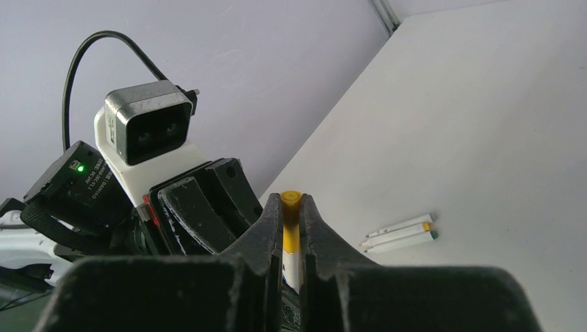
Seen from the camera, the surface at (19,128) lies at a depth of 53.7 cm.
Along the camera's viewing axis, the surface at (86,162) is 21.4 cm out.
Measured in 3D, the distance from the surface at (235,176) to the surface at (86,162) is 11.1 cm.
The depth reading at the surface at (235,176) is 20.3 cm.
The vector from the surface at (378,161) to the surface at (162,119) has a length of 45.2 cm.
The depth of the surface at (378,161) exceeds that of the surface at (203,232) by 38.6 cm.
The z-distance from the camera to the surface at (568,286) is 29.4 cm.
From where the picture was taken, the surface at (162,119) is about 17.3 cm away.
